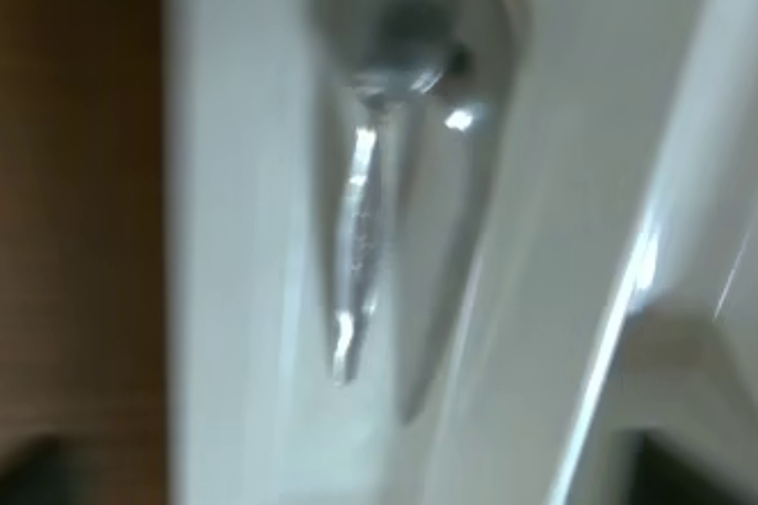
the shiny metal handle at (x=359, y=220) lateral displacement ... 2 mm right
distance camera to the shiny metal handle at (x=359, y=220) ... 195 mm
